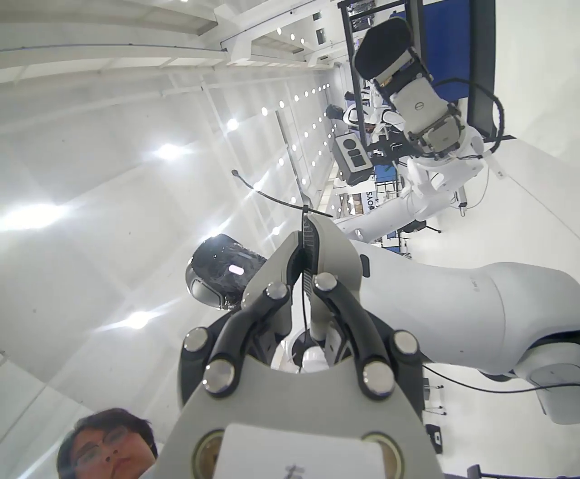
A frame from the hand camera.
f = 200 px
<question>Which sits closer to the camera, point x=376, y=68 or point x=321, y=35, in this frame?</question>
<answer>Point x=376, y=68</answer>
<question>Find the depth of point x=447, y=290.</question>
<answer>Around 0.41 metres</answer>
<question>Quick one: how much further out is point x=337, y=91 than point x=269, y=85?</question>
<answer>Around 1.58 metres</answer>
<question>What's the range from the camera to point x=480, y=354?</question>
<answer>Around 0.39 metres</answer>
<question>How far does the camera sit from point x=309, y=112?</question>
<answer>Around 6.03 metres</answer>
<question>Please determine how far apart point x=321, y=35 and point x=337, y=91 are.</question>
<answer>Around 1.53 metres</answer>
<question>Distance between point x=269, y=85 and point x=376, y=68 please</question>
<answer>Around 5.61 metres</answer>
